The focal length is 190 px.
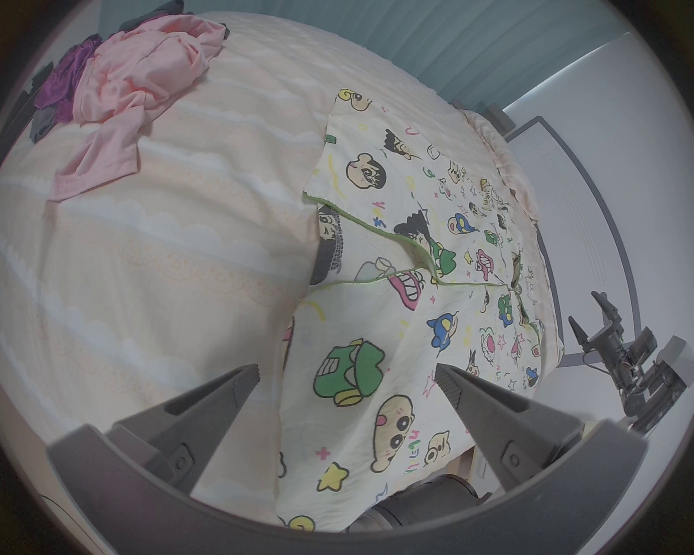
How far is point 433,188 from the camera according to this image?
21.3cm

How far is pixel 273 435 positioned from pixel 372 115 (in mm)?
333

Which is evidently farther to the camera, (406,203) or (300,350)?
(406,203)

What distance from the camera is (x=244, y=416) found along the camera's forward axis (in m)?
0.084

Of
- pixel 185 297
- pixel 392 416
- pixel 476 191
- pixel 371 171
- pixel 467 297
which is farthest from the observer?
pixel 476 191

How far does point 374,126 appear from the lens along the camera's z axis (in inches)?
7.95

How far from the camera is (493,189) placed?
44.4cm

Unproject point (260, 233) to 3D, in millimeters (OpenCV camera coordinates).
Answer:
(-56, -29, 115)

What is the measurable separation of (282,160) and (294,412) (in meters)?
0.185

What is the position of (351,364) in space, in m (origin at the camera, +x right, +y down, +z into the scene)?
(0.003, 0.052, 0.105)

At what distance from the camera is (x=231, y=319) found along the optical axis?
96 millimetres

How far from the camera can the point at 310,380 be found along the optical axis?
0.308 feet

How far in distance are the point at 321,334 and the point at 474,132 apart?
1220 mm

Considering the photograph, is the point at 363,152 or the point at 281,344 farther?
the point at 363,152

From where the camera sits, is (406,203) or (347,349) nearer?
(347,349)

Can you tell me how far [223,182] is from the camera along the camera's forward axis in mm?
112

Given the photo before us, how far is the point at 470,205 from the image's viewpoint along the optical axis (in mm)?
272

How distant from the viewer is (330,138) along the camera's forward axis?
0.536ft

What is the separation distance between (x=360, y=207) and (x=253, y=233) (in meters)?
0.079

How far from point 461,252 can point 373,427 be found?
0.207m

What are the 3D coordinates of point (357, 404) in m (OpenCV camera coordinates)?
(0.007, 0.078, 0.101)

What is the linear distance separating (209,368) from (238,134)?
0.188m

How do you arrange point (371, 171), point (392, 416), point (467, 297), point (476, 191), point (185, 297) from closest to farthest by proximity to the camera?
point (185, 297), point (392, 416), point (371, 171), point (467, 297), point (476, 191)
